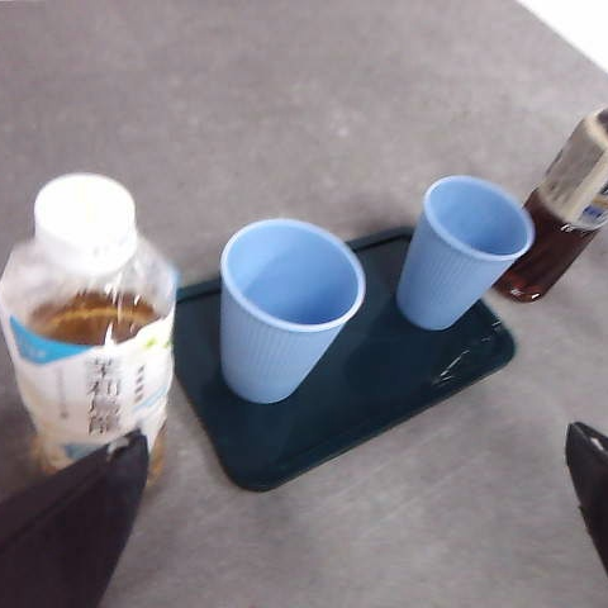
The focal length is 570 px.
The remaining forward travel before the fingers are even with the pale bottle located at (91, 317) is 8.6cm.
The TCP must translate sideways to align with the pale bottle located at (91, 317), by 9.6cm left.
